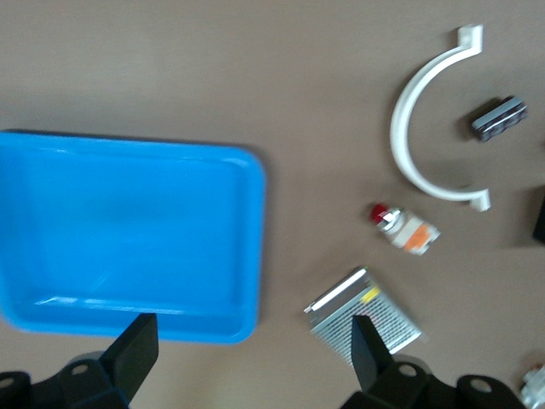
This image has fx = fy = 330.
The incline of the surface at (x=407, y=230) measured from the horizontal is 6°.
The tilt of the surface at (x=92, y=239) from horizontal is 0°.
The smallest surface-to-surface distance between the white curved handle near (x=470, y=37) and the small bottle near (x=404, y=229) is 2.8 cm.
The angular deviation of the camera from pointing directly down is 21°.
